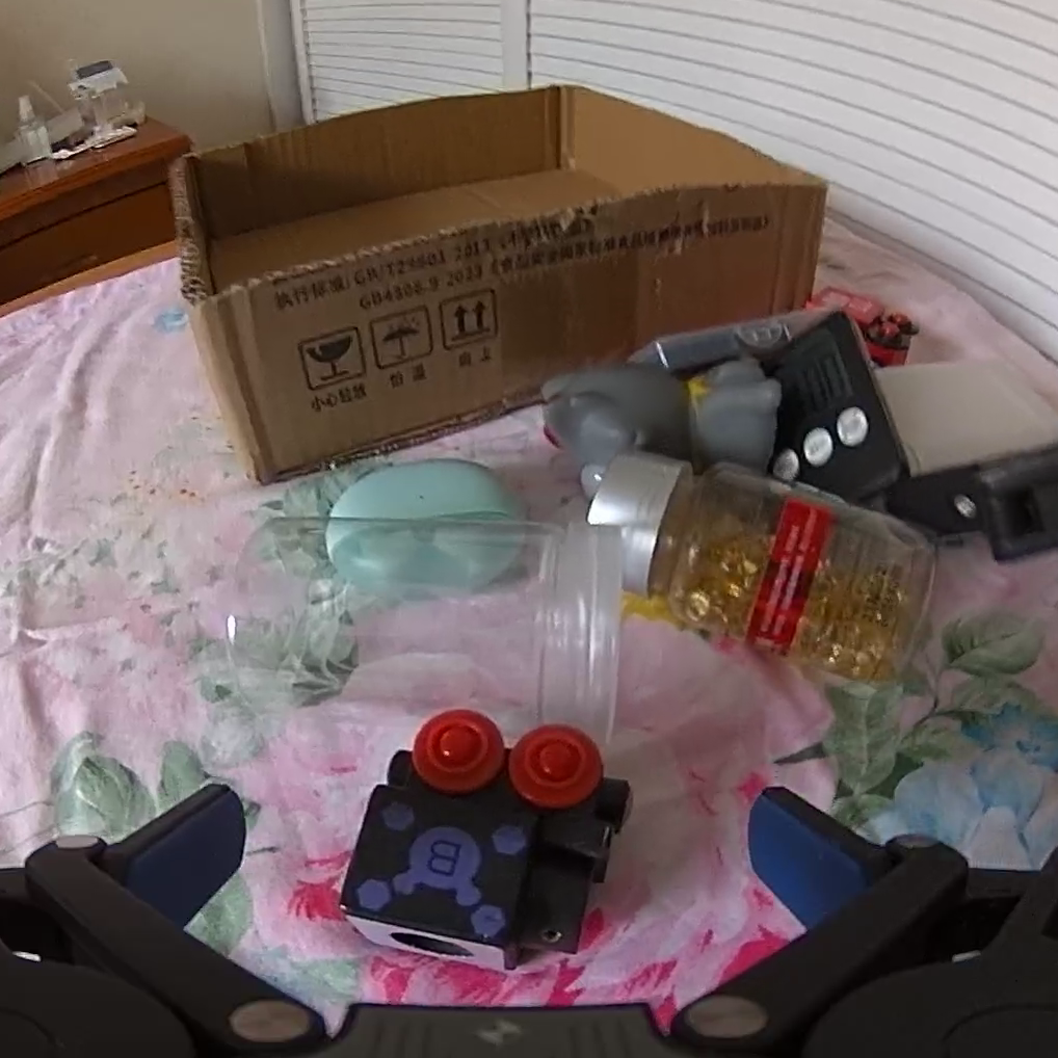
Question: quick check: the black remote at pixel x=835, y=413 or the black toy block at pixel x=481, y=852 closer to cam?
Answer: That would be the black toy block.

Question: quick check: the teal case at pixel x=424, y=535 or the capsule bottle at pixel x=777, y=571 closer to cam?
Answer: That would be the capsule bottle.

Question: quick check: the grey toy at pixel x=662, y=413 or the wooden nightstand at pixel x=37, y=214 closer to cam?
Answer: That would be the grey toy.

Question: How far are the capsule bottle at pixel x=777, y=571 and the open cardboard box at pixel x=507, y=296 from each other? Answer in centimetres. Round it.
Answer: Straight line: 13 cm.

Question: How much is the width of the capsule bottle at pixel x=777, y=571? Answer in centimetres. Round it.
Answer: About 4 cm.

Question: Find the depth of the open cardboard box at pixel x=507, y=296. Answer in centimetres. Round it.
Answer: Roughly 25 cm from the viewpoint.

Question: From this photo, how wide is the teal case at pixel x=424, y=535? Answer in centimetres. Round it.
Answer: My estimate is 6 cm.

